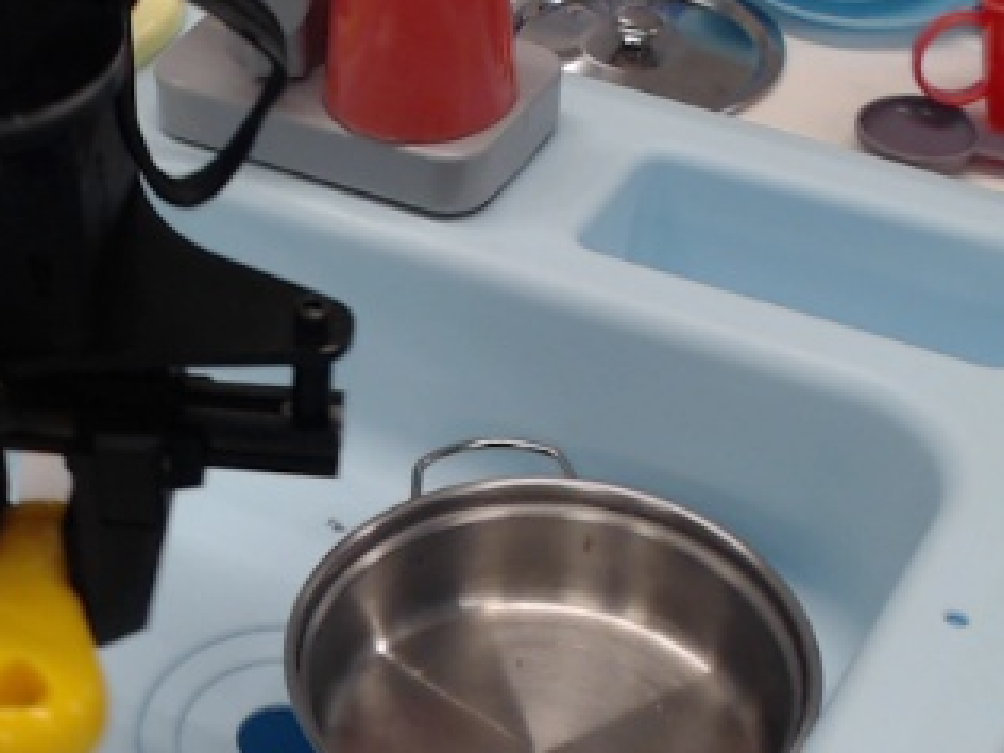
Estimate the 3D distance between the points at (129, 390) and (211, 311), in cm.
1.8
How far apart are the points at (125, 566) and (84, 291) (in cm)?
5.4
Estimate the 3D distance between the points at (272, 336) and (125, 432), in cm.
2.7
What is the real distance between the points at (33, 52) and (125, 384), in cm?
6.2
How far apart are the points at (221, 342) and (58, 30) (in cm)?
5.5
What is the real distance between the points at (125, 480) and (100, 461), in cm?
0.5
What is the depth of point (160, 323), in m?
0.288
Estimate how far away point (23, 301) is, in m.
0.277
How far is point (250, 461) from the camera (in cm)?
30.5
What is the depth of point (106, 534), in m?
0.308
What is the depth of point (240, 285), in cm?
29.4
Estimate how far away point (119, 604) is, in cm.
32.3
